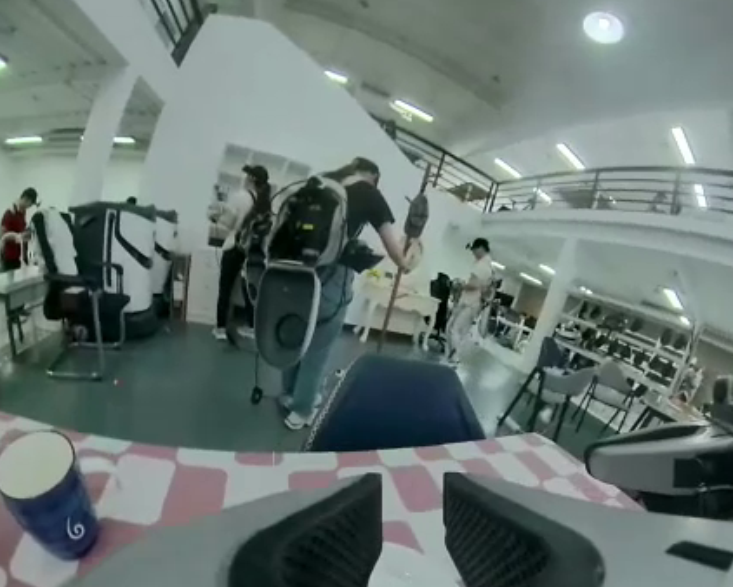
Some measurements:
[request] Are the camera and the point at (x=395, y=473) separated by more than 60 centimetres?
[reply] No.
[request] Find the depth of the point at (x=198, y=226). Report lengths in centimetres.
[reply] Around 280.9 centimetres.
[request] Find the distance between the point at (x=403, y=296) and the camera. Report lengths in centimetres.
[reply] Around 346.5 centimetres.
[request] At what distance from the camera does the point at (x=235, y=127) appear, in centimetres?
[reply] Around 277.4 centimetres.
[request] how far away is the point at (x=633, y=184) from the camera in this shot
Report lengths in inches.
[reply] Around 118.9 inches.
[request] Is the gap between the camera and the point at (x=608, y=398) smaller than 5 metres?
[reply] Yes.
